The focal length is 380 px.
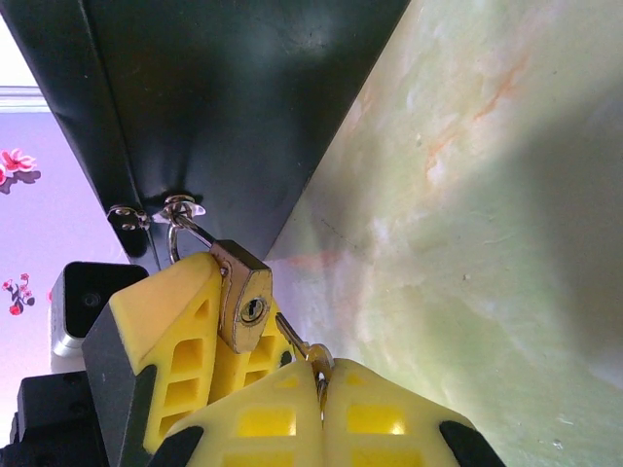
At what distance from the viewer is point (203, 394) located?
0.122m

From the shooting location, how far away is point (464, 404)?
90mm

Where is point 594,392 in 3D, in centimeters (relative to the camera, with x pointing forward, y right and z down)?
(6.0, 4.5, 2.6)

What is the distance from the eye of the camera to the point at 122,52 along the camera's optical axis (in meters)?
0.085

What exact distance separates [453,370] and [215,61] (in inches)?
3.81

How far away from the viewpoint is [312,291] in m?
0.186

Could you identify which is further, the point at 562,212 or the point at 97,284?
the point at 97,284

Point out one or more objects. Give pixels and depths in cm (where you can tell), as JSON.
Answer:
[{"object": "key", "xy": [297, 341]}, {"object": "padlock", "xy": [243, 297], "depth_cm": 11.4}]

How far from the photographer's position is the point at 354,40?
0.100 meters

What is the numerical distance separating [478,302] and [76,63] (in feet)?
0.340

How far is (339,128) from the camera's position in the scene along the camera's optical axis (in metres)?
0.137

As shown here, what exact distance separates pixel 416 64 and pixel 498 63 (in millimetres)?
26

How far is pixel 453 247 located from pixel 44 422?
148 millimetres

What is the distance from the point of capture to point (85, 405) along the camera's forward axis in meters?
0.142

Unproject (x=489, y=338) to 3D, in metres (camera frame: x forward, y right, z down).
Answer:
(0.080, 0.037, 0.022)

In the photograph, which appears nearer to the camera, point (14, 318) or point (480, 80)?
point (480, 80)

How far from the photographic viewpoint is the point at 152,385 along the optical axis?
0.109 meters
